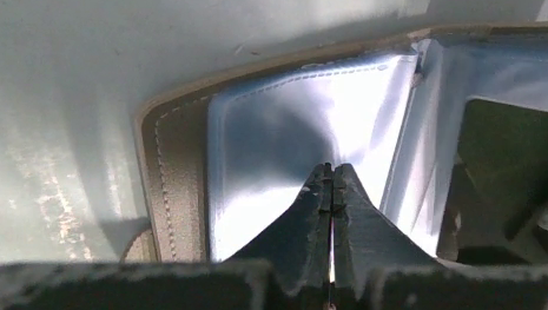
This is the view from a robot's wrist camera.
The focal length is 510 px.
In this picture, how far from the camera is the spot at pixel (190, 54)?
about 4.3 inches
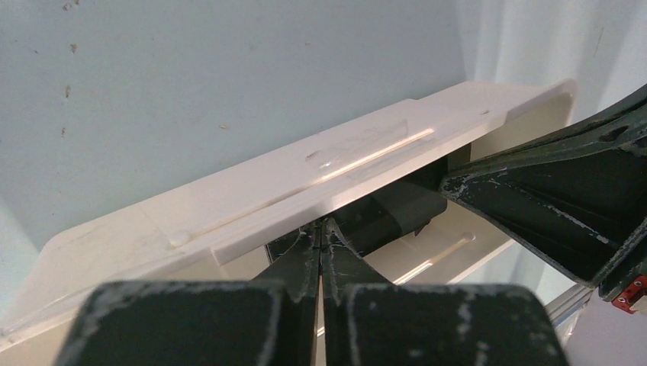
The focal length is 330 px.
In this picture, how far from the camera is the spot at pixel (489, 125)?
about 5.8 inches
